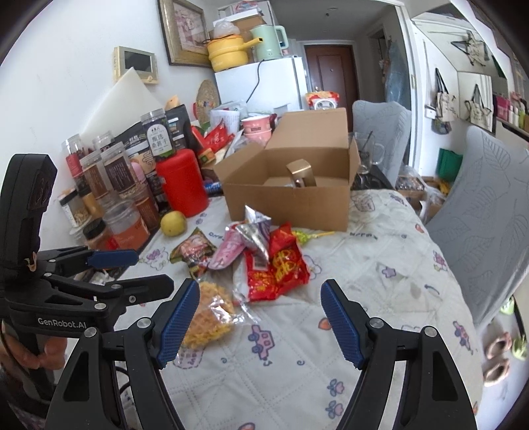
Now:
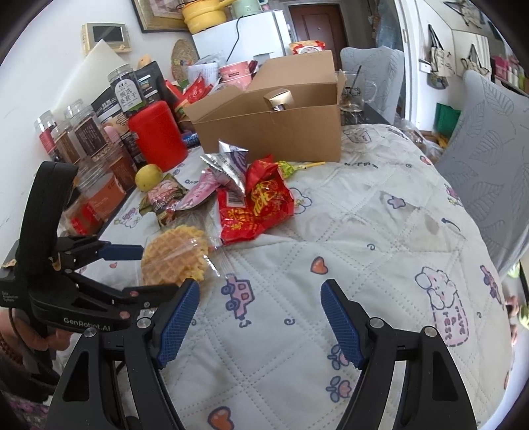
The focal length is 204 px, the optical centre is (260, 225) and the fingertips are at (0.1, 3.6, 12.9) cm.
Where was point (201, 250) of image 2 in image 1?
[233, 305]
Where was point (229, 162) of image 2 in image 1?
[258, 233]
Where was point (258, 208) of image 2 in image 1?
[280, 275]
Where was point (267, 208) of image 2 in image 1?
[287, 277]
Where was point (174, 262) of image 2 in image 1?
[207, 313]
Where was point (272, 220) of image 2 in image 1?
[290, 285]
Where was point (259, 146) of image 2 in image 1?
[279, 213]
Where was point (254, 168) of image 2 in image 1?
[276, 237]
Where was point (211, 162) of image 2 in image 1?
[242, 231]
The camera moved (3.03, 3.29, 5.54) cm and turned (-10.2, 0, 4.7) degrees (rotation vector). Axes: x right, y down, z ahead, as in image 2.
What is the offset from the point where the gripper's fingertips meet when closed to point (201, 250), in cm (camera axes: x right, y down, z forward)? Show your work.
Same point in image 1: (233, 305)
Lens distortion: small
Corrected for the turn = (233, 305) rotated by (10.2, 0, -4.7) degrees = (239, 267)
Shift in x = 239 - 201 = 38 px
Pixels from centre = 239 - 260 = -21 px
Depth = (focal length * move right - pixels from centre * move ahead) / shift = (204 * 3.03 - (-21) * 5.54) / 38 = (618.12 - (-116.34)) / 38 = 734.46 / 38 = 19.3 cm
Right of the camera: about -5.8 cm
Down from the camera: about 2.4 cm
From the fingertips = (right, down, depth) - fingertips = (-5.8, 2.4, 19.3) - (0.1, 3.6, 12.9) = (-5.9, -1.2, 6.4) cm
Between the fingers? no
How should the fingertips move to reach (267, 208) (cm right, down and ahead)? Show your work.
Same point in image 1: (287, 277)
Lens distortion: small
Corrected for the turn = (287, 277) rotated by (10.2, 0, -4.7) degrees = (289, 237)
Shift in y = 237 - 208 = 29 px
Pixels from centre = 237 - 225 = 12 px
Depth = (focal length * move down - pixels from centre * move ahead) / shift = (204 * 3.29 - 12 * 5.54) / 29 = (671.16 - 66.48) / 29 = 604.68 / 29 = 20.9 cm
Right of the camera = (x - centre x) * depth / focal length = (267 - 260) * 20.9 / 204 = 0.7 cm
Down from the camera = (y - centre y) * depth / focal length = (208 - 225) * 20.9 / 204 = -1.7 cm
From the fingertips = (right, down, depth) - fingertips = (0.7, -1.7, 20.9) - (0.1, 3.6, 12.9) = (0.6, -5.3, 8.0) cm
Between the fingers? no
